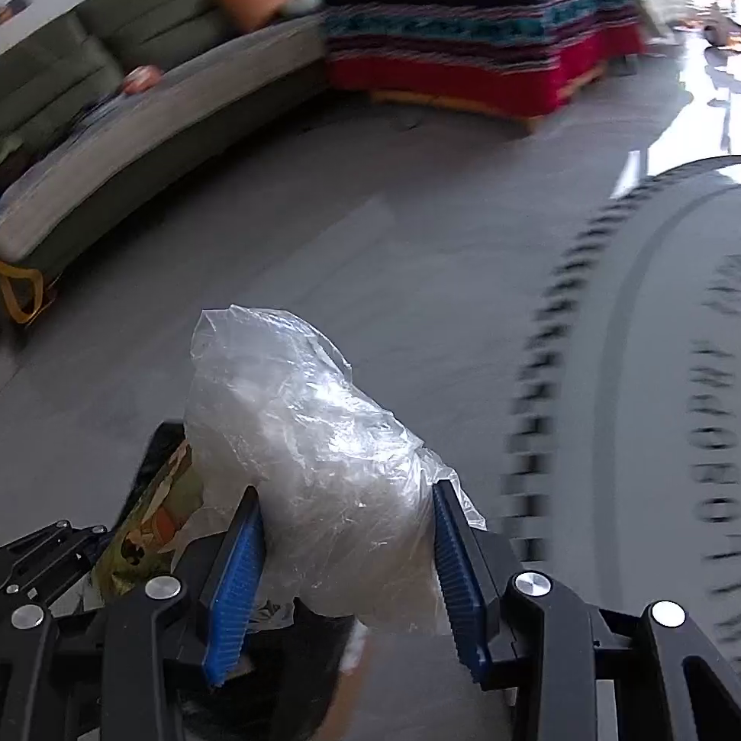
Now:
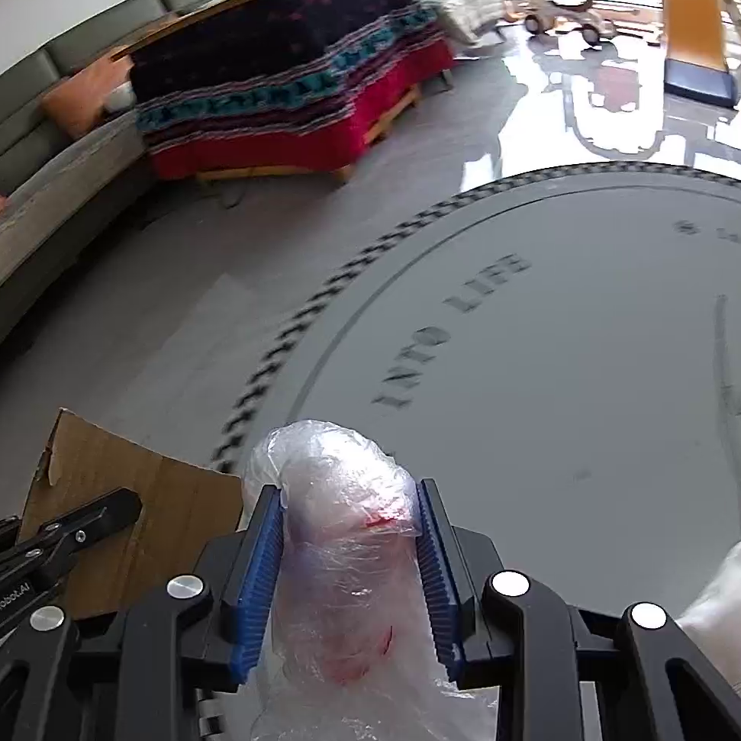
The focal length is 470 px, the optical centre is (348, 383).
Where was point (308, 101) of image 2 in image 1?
[516, 42]
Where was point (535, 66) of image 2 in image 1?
[706, 76]
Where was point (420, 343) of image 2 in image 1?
[735, 266]
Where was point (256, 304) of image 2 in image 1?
[433, 224]
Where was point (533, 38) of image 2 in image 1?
[709, 49]
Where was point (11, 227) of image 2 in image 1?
[170, 98]
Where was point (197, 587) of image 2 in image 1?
on the gripper
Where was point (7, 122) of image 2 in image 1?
[172, 3]
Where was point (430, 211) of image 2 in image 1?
[710, 160]
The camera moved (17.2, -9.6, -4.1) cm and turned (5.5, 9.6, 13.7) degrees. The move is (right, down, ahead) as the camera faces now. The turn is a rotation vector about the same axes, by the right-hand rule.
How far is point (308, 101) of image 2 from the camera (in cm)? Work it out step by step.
In image 1: (516, 42)
Lens distortion: too large to triangulate
Depth: about 111.5 cm
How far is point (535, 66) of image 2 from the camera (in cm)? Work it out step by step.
In image 1: (706, 76)
Lens distortion: too large to triangulate
Depth: about 175.7 cm
